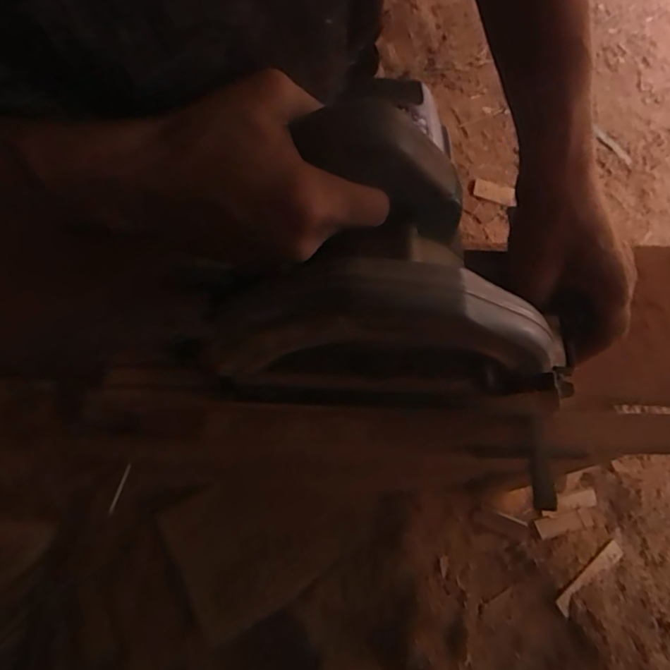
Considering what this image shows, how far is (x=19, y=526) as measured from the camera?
1070mm

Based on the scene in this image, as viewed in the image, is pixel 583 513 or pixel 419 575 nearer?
pixel 419 575

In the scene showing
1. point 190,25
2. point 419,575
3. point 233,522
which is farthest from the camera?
point 233,522

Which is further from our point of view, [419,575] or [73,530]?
[73,530]

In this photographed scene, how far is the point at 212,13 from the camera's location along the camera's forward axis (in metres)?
0.221

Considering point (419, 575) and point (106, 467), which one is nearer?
point (419, 575)

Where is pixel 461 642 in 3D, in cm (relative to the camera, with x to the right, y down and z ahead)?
(21.0, 50.9, 85.4)

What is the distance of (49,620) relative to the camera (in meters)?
0.943

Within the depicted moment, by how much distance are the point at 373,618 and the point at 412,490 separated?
23.5cm

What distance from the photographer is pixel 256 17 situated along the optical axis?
9.04 inches

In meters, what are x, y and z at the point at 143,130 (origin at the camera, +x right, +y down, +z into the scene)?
(-0.092, -0.098, 0.247)

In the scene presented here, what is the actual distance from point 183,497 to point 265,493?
158 mm

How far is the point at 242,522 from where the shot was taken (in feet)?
3.211

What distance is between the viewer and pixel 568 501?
995 millimetres

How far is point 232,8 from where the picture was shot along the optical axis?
222mm

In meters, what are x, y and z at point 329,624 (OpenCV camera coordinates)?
(-0.009, 0.491, 0.873)

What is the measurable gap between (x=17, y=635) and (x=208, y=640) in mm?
359

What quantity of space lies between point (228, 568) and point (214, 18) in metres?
0.914

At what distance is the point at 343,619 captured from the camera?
87.4 cm

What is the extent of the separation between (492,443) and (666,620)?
871 mm

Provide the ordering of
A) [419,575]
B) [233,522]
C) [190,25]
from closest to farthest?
1. [190,25]
2. [419,575]
3. [233,522]

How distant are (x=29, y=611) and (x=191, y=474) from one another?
375 millimetres

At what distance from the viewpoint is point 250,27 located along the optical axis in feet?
0.766
